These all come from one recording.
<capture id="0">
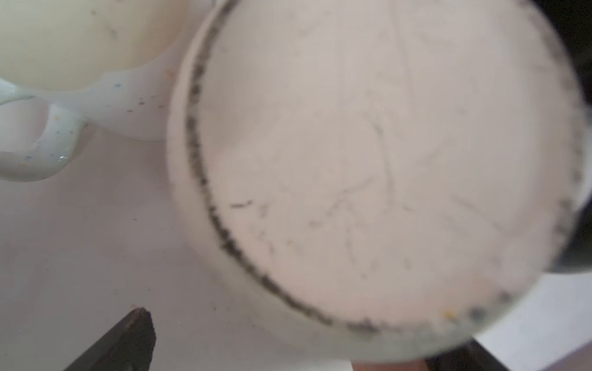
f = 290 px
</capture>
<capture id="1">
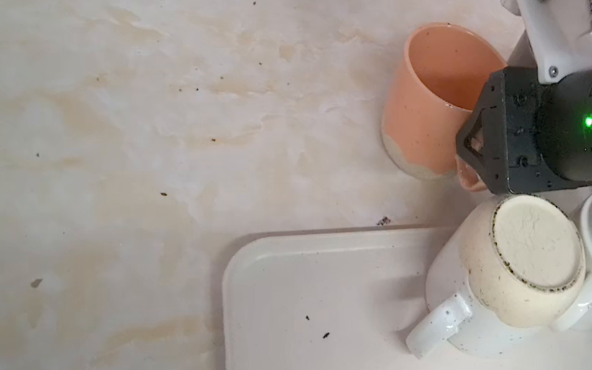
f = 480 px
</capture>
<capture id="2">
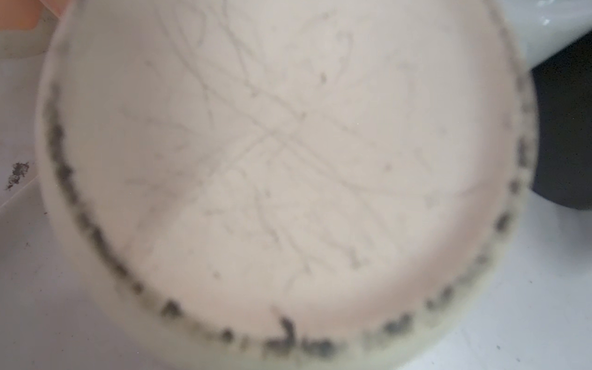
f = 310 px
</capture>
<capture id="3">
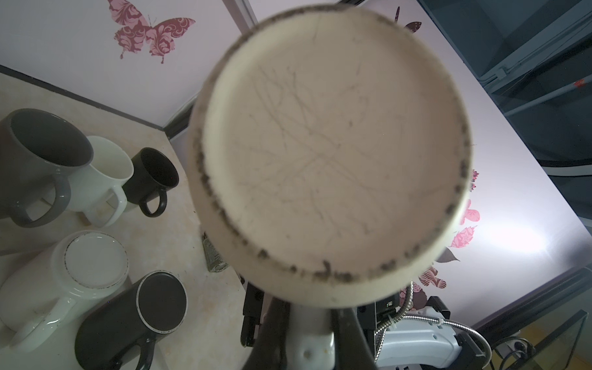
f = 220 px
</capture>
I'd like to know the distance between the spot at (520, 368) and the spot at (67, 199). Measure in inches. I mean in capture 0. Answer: Approx. 8.8 inches
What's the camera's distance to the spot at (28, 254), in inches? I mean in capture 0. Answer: Approx. 5.2 inches
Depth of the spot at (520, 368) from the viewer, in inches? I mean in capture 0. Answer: Approx. 5.6 inches
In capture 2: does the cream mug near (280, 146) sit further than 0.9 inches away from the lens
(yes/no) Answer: Yes
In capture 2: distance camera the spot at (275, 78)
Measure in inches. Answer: Approx. 2.0 inches
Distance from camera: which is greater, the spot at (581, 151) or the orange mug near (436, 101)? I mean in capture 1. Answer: The orange mug near (436, 101)
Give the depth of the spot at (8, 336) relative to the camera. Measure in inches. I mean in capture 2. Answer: Approx. 4.2 inches
